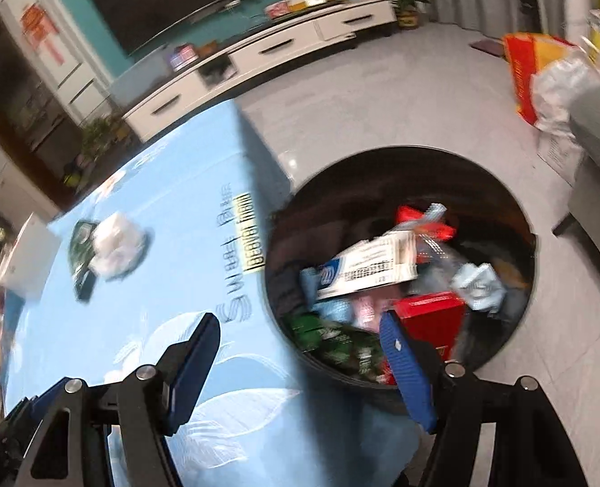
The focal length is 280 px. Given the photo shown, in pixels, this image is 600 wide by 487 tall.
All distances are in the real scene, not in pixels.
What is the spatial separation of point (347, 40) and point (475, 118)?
1270 millimetres

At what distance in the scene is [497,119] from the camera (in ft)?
2.586

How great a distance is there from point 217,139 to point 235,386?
37.6 cm

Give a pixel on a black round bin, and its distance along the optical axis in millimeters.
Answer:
(528,227), 155 millimeters

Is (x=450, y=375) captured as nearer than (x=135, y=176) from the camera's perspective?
Yes

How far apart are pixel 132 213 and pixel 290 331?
36.6cm

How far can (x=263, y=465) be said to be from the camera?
0.473ft

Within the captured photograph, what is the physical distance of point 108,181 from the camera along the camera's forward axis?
0.569m

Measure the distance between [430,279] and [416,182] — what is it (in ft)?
0.359

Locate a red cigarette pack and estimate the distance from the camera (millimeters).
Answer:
[431,317], 186 millimeters

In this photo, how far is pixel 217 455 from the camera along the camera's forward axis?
0.156 meters

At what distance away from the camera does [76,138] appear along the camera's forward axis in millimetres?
2651

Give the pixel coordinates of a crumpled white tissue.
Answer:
(118,245)

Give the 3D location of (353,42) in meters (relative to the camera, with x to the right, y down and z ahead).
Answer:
(0.386, -1.465, 1.606)

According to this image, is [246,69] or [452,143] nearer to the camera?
[452,143]

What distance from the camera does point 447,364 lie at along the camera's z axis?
7.4 centimetres

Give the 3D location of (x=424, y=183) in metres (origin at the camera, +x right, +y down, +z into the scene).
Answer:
(0.133, -0.064, 0.271)

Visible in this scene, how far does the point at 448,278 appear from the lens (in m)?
0.224

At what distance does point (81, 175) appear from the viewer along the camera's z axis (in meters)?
2.636

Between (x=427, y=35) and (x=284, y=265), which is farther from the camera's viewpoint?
(x=427, y=35)

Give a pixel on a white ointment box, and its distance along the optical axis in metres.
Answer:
[370,263], 0.230 metres
